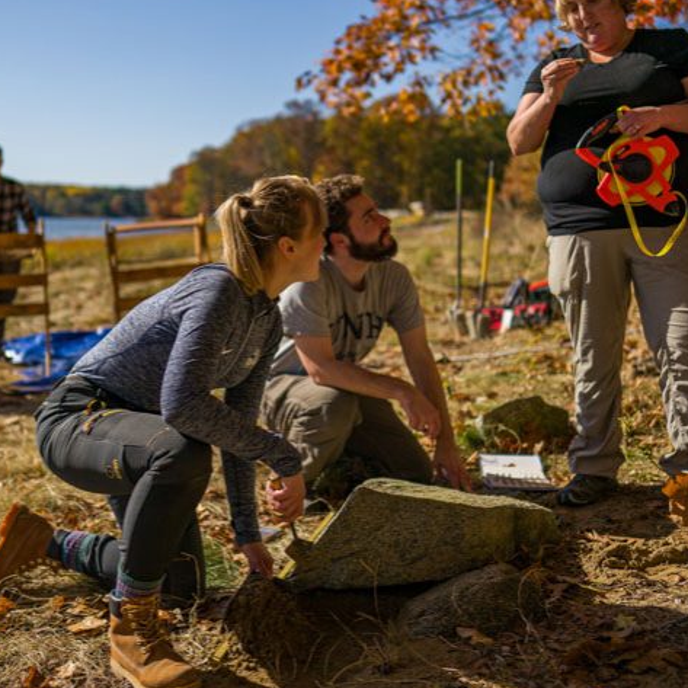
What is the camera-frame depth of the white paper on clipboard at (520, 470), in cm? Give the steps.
Opposite edges: (480, 480), (550, 480)
Actual size across the view ≈ 28.0 cm
Size in the image = 550 - 480 = 70 px
Focal length ≈ 910 px
Depth = focal length × actual size / size in the image = 910 × 28.0 / 70 = 364.0 cm
